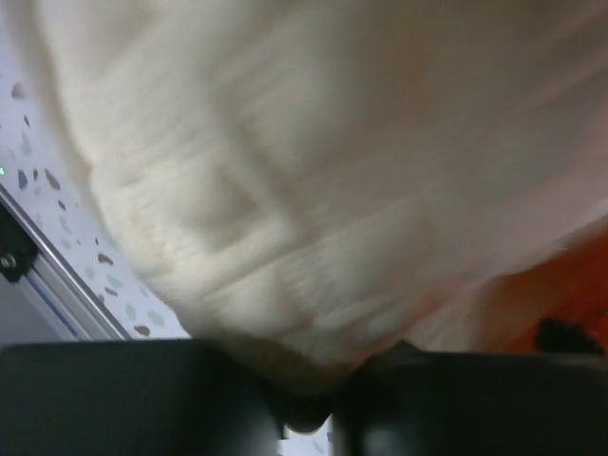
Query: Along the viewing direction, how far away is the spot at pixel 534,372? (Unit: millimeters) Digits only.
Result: 32
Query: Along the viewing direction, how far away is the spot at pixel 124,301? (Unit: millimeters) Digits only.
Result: 341
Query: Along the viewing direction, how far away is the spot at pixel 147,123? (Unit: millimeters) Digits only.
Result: 63
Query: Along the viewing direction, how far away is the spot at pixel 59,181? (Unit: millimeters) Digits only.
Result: 319
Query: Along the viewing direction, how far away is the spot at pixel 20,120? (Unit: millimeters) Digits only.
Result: 311
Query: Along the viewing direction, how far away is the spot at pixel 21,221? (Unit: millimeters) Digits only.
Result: 360
